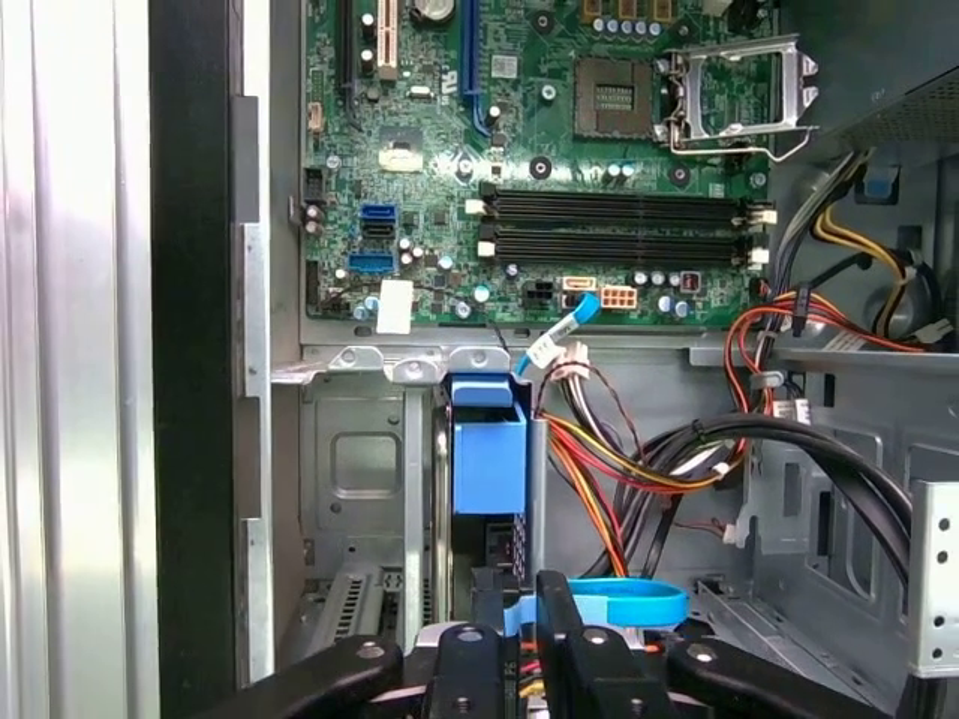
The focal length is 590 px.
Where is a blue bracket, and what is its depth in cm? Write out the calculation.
Pixel: (490, 426)
Edge pixels: (489, 375), (489, 514)
Apparent span = 514 − 375 = 139 px
True span ≈ 4.0 cm
Depth = focal length × true span / apparent span = 590 × 4.0 / 139 = 17.0 cm
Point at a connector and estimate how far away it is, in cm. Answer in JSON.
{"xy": [615, 295], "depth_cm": 30.3}
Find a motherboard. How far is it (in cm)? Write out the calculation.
Pixel: (490, 164)
Edge pixels: (303, 160), (768, 163)
Apparent span = √((768 − 303)² + (163 − 160)²) = 465 px
True span ≈ 24.2 cm
Depth = focal length × true span / apparent span = 590 × 24.2 / 465 = 30.7 cm
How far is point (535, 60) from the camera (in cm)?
30.2
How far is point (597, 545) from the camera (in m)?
0.330
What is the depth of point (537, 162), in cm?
30.3
